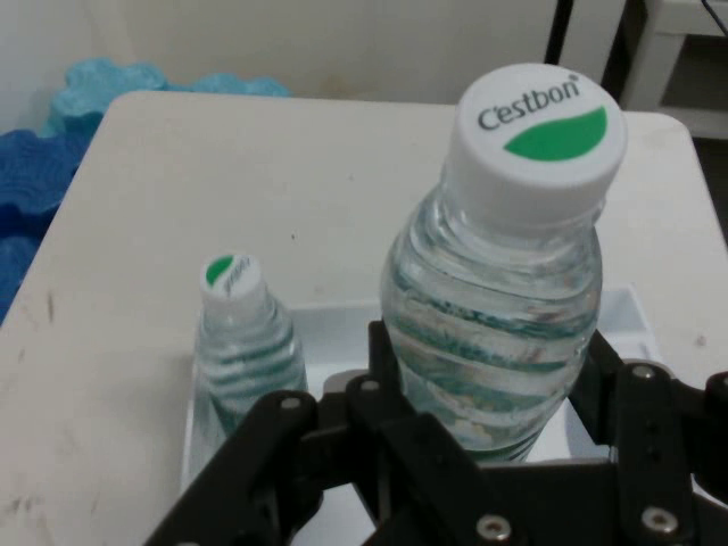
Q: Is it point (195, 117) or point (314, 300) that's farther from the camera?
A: Point (195, 117) lies farther out.
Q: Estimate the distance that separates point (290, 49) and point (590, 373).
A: ~1012 mm
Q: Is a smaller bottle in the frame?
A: Yes.
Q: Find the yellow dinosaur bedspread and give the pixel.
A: I'd need a view that shows the yellow dinosaur bedspread, and this one doesn't.
